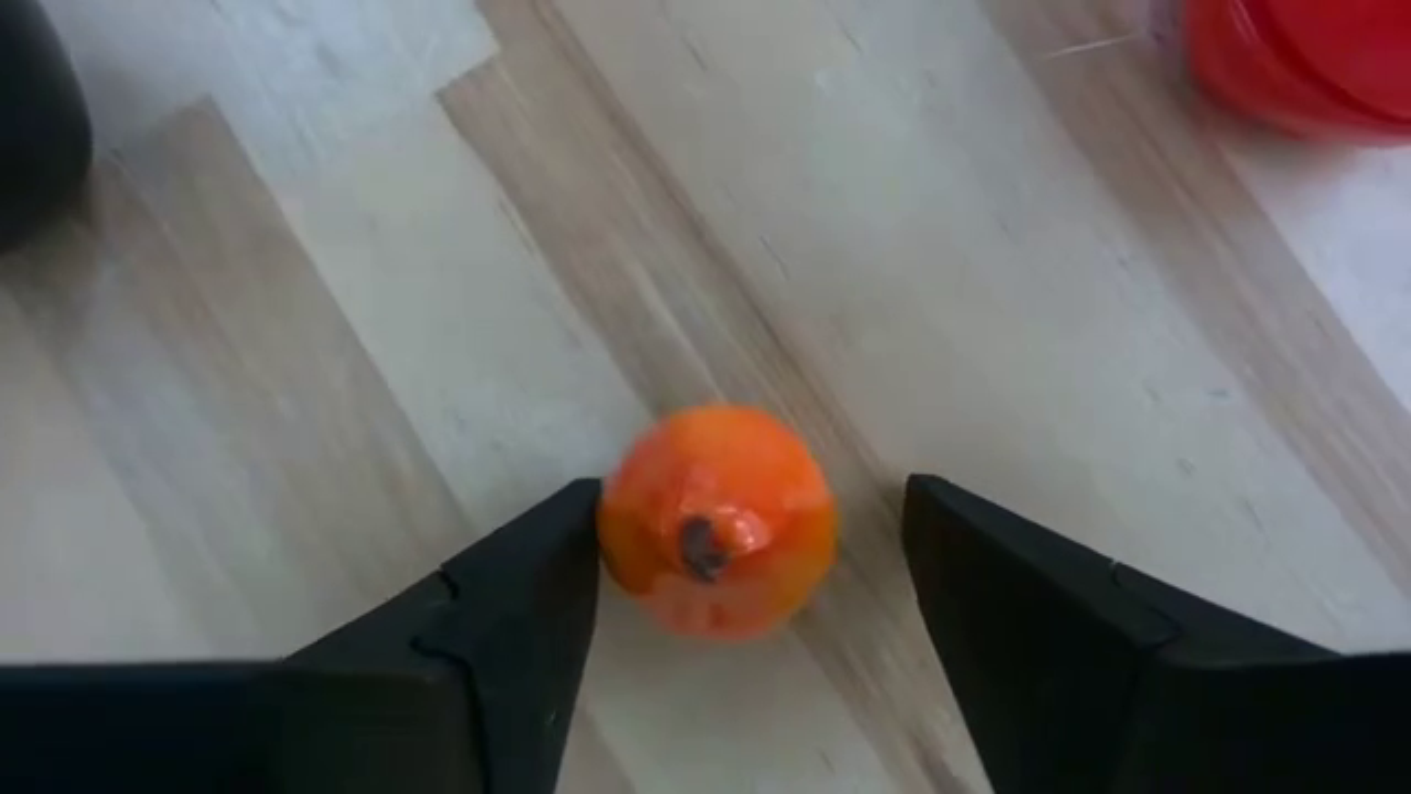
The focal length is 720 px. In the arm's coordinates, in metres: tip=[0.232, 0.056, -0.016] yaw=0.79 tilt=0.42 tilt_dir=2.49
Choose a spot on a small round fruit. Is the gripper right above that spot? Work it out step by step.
Small round fruit: at (717, 523)
Where the gripper would land: (768, 515)
Offset right in the image ≈ -0.006 m
Offset up in the image ≈ 0.002 m
Image right, in the arm's axes = (cos(yaw), sin(yaw)) = (cos(0.79), sin(0.79)) = (0.704, 0.710)
Image up, in the arm's axes = (-sin(yaw), cos(yaw)) = (-0.710, 0.704)
Move = offset right · image right + offset up · image up = -0.006 · (0.704, 0.710) + 0.002 · (-0.710, 0.704) = (-0.006, -0.003) m
Goal = tip + move = (0.232, 0.056) + (-0.006, -0.003) = (0.226, 0.053) m
Distance to move = √((-0.006)² + (-0.003)²) = 0.007 m
Lined up (within 0.02 m)? 0.007 < 0.02, so yes
